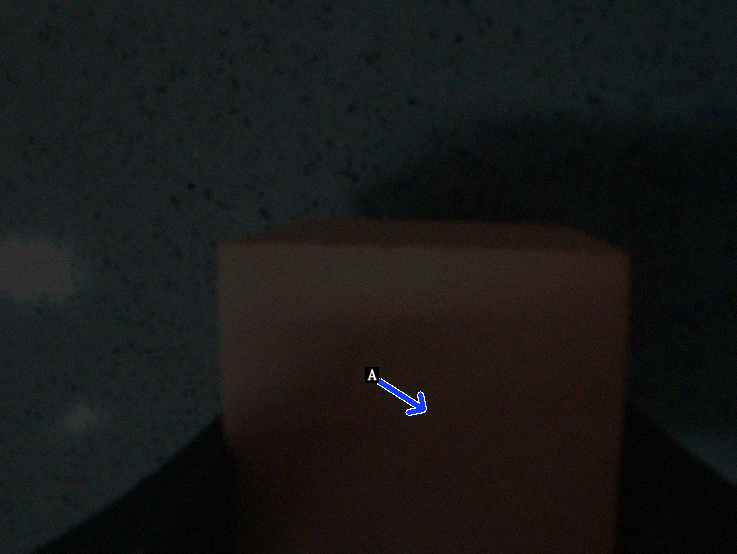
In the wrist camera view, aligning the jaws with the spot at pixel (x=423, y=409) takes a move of 0.3 centimetres to the left and 1.7 centimetres up.
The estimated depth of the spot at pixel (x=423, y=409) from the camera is 9.6 centimetres.
